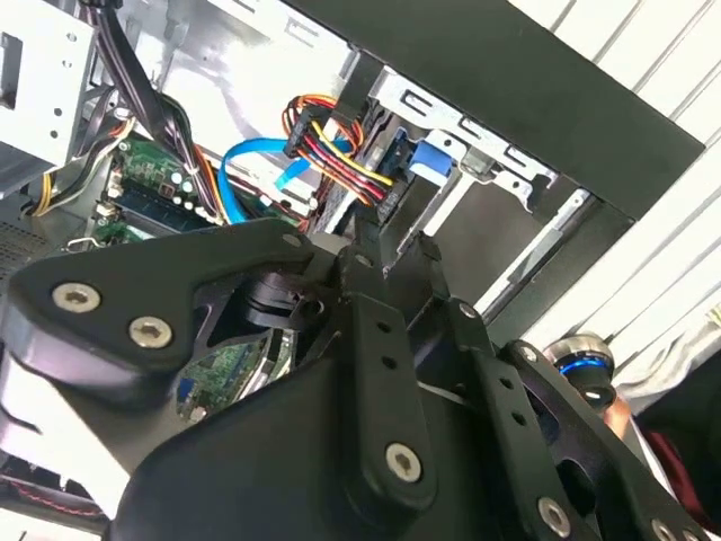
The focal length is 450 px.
### Could you work out the distance between the blue-ringed knob at (x=585, y=371) and the spot at (x=162, y=432), in m? Digits only.
0.444

### Give me the range from the camera to the blue-ringed knob at (x=585, y=371). [m] Digits only.
0.427

### Depth to the spot at (x=632, y=106), please. [m] Digits only.
0.160

### How distant is the spot at (x=28, y=94) from the spot at (x=632, y=106), in m? Digits only.
0.229

### How far is the spot at (x=28, y=94) from where the picture was taken, in m? Digits only.
0.174

### What distance separates the spot at (x=560, y=257) from the spot at (x=675, y=333), in m? Digits only.
0.348

